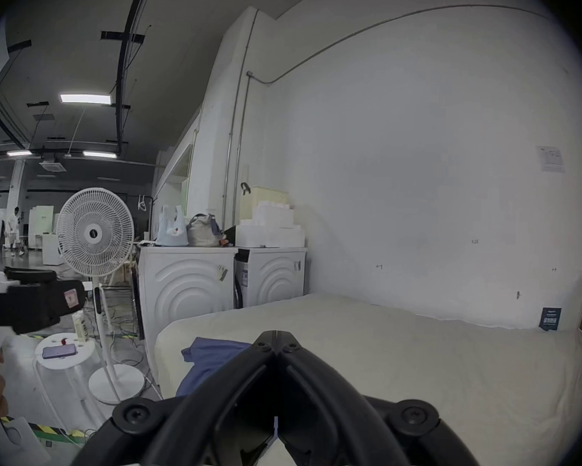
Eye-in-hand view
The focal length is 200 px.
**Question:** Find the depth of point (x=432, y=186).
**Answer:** The range from the camera to point (x=432, y=186) is 1.1 metres.

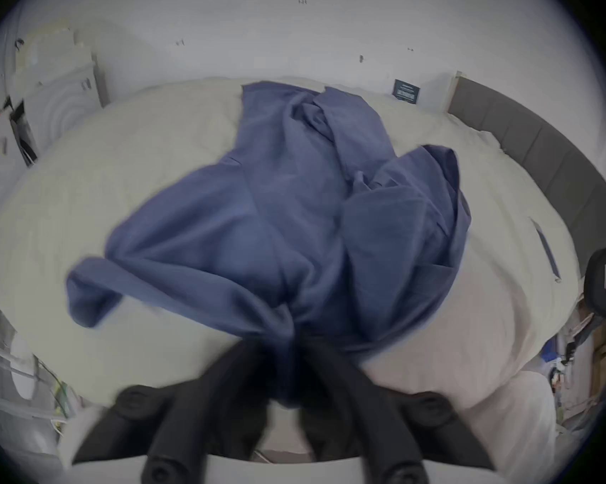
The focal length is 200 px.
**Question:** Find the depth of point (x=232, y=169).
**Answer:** The range from the camera to point (x=232, y=169) is 0.2 metres.

